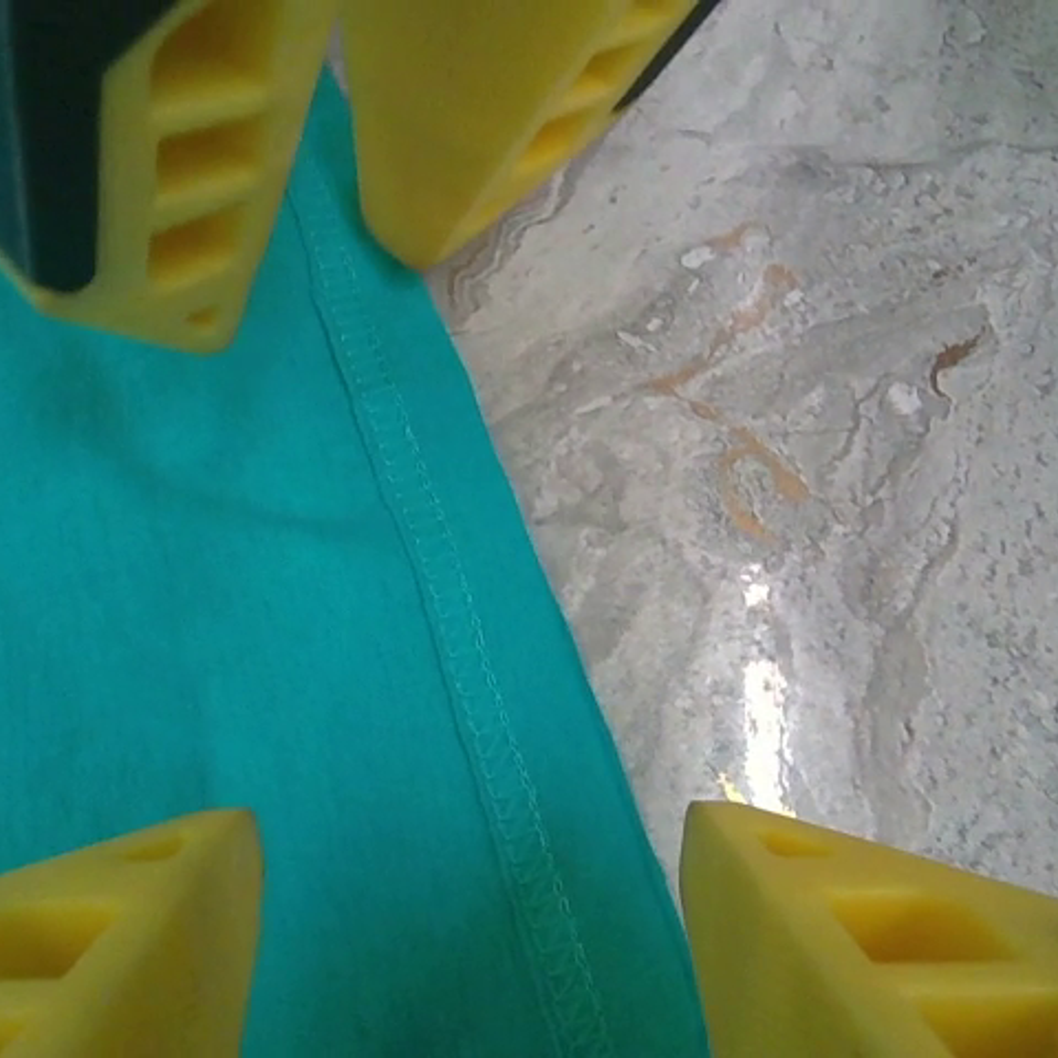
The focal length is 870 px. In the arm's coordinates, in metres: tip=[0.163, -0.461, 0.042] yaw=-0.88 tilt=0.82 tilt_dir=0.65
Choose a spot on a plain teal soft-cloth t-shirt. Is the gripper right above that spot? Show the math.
Plain teal soft-cloth t-shirt: pixel (80, 585)
Going straight down, the gripper lands at: (461, 857)
Offset right in the image ~ -0.053 m
Offset up in the image ~ 0.035 m
Image right, in the arm's axes = (cos(yaw), sin(yaw)) = (cos(-0.88), sin(-0.88)) = (0.637, -0.771)
Image up, in the arm's axes = (-sin(yaw), cos(yaw)) = (0.771, 0.637)
Move = offset right * image right + offset up * image up = -0.053 * (0.637, -0.771) + 0.035 * (0.771, 0.637) = (-0.007, 0.063) m
Goal = tip + move = (0.163, -0.461) + (-0.007, 0.063) = (0.156, -0.398) m
Distance to move = sqrt((-0.007)**2 + 0.063**2) = 0.063 m
Lined up (within 0.02 m)? 0.063 >= 0.02, so no
